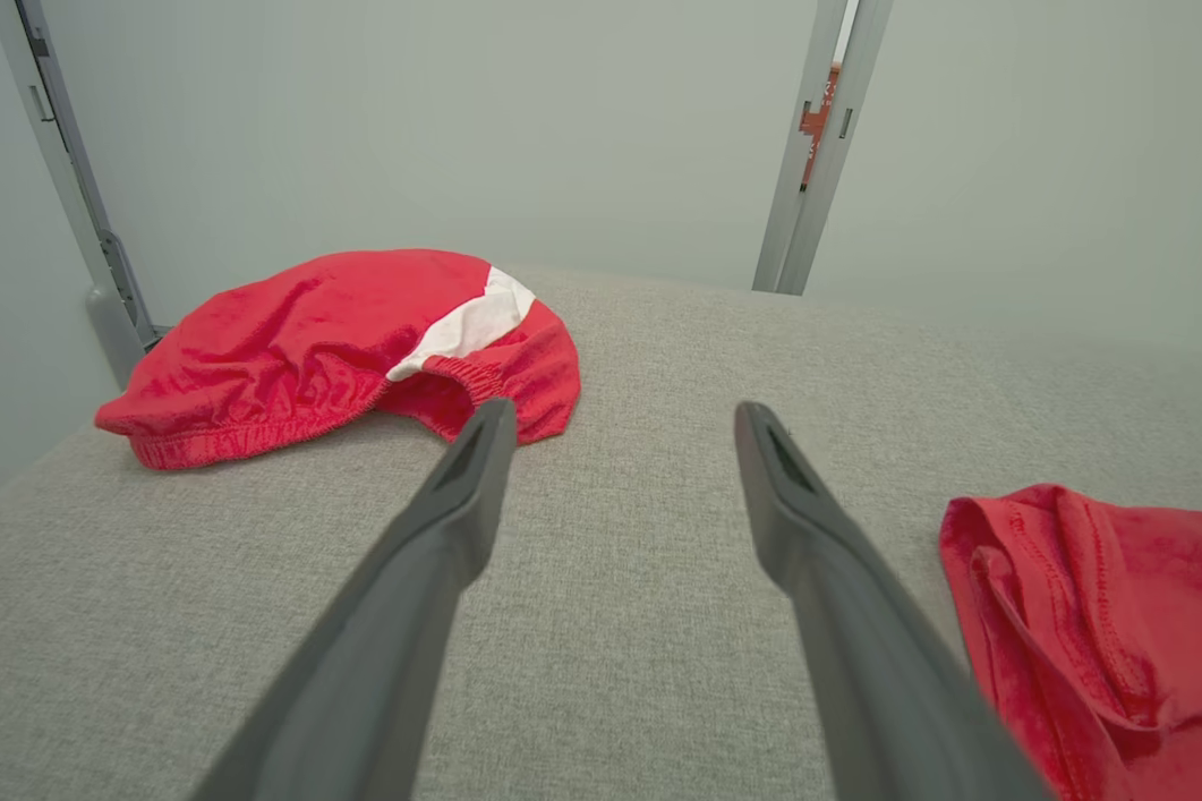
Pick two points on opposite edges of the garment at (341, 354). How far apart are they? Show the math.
Physical span ≈ 21.8 cm
Edges: (135, 369), (570, 338)
Span in the image = √((570 - 135)² + (369 - 338)²) = 436 px
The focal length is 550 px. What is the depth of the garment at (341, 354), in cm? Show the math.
Distance from the camera = focal length × physical span / span in the image = 550 × 21.8 / 436 = 27.5 cm
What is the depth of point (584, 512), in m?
0.245
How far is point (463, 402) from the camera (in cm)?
26.4
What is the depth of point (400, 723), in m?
0.062
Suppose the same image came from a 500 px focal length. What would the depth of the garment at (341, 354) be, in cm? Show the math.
Distance from the camera = focal length × physical span / span in the image = 500 × 21.8 / 436 = 25.0 cm
